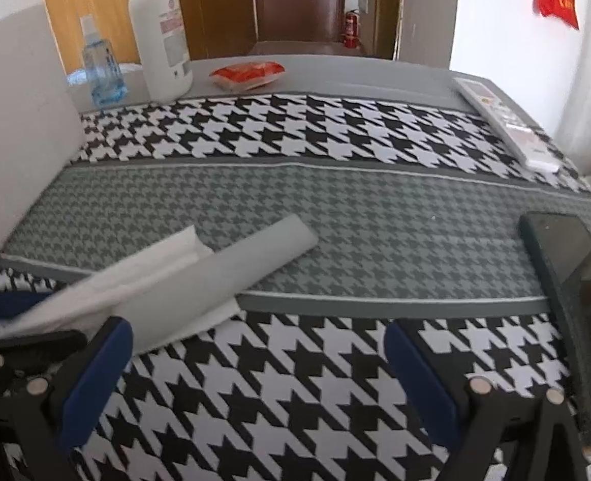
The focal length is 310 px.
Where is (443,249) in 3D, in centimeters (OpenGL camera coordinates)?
(8.6, -0.6, -16.6)

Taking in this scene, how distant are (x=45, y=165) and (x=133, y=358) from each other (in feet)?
0.663

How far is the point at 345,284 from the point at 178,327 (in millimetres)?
82

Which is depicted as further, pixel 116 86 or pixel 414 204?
pixel 116 86

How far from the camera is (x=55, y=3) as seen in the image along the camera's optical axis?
81.8cm

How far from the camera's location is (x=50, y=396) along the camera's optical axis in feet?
0.177

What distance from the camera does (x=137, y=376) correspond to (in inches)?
4.59

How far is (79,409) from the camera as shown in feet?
0.194

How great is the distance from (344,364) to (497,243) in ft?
0.418

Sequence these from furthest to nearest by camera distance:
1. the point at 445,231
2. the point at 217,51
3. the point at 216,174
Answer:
the point at 217,51
the point at 216,174
the point at 445,231

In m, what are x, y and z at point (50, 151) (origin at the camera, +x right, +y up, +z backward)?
(-0.214, 0.078, -0.203)

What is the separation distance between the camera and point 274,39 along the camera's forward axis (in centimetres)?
314.3

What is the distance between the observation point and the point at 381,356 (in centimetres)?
12.7

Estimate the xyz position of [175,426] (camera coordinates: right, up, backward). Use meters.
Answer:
(-0.046, -0.077, -0.104)

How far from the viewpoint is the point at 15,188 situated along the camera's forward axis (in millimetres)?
170

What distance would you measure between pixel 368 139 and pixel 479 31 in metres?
1.169

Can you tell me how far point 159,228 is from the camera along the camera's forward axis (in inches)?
6.93

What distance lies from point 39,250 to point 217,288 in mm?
142

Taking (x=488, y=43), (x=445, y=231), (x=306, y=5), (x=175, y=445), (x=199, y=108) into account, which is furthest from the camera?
(x=306, y=5)

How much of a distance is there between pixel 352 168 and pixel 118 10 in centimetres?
145.0

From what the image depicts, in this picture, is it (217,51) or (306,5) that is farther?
(306,5)

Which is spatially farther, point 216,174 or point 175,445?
point 216,174

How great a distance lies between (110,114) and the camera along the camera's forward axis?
0.978 ft
